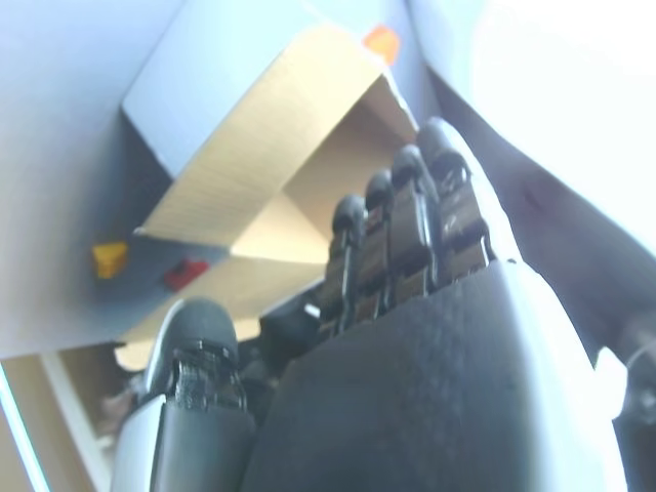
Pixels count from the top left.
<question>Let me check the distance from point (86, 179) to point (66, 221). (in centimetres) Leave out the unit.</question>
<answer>5.2</answer>
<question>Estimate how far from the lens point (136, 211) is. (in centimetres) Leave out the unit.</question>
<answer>35.7</answer>
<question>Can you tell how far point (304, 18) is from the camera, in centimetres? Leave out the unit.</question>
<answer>19.8</answer>
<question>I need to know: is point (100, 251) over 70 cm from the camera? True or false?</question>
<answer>False.</answer>
